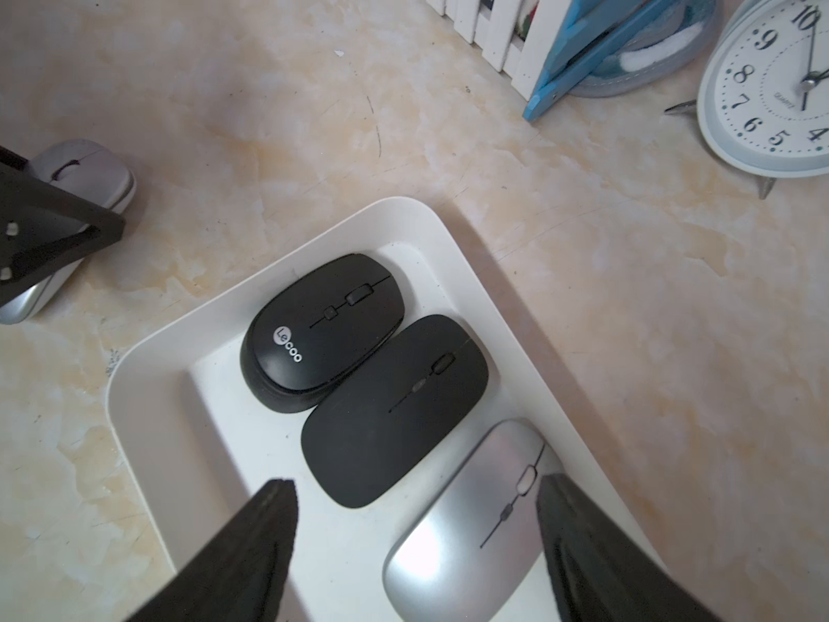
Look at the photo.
Before approaching the white alarm clock at (801, 100), the arm must first move 22.7 cm right and 9.8 cm up.
From the fingertips, the distance to the black mouse at (322, 327) comes to 11.2 cm.
Along where the gripper points, the separation between its tips and the white alarm clock at (801, 100) is 17.1 cm.
